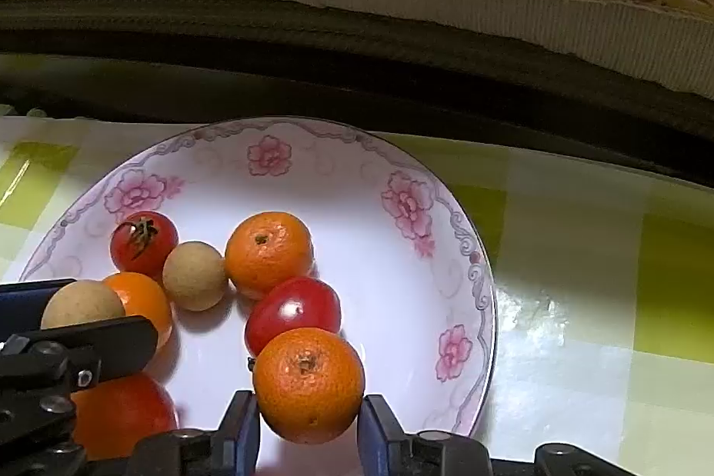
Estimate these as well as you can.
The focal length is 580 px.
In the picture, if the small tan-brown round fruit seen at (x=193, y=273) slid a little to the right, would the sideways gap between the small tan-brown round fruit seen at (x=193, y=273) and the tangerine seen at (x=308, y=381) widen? no
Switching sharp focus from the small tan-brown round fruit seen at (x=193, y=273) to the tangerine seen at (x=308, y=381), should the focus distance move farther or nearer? nearer
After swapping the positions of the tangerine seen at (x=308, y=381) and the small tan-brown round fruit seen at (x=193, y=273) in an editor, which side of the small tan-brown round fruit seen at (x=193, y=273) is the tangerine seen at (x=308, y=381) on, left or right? left
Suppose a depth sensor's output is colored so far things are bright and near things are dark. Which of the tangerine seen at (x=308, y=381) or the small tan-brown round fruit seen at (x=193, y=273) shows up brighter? the small tan-brown round fruit
